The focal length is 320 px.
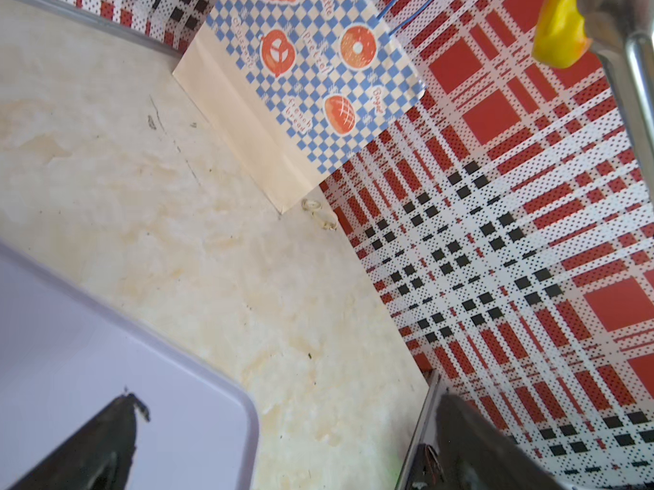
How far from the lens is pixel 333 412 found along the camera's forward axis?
0.43 meters

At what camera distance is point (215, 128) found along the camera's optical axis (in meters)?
0.50

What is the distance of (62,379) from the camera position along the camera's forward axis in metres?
0.22

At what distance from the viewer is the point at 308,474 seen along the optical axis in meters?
0.36

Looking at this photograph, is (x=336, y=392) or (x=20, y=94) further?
(x=336, y=392)

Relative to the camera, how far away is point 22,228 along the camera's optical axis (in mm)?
235

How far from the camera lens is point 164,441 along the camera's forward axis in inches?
10.04

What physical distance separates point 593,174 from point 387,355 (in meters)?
0.44

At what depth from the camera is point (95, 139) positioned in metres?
0.32

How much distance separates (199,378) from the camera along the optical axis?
0.30 meters

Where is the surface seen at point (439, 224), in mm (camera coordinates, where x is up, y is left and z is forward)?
(41, -225, 697)

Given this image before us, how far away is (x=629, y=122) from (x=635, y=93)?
1.9 centimetres

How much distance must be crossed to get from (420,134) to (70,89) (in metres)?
0.60

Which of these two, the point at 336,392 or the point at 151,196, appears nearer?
the point at 151,196

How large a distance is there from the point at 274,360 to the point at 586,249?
0.56m

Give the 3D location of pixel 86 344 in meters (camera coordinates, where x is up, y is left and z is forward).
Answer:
(-0.074, 0.191, 0.237)

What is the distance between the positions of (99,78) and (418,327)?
2.353ft

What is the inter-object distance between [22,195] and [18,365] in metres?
0.13

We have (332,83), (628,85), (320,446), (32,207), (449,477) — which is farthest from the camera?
(332,83)

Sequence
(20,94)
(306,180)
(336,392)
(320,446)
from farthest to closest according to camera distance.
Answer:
(306,180)
(336,392)
(320,446)
(20,94)

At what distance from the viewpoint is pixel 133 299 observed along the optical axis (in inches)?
11.20

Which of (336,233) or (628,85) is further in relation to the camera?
(336,233)

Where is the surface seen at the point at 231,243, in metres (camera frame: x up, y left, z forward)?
(0.002, 0.129, 0.422)
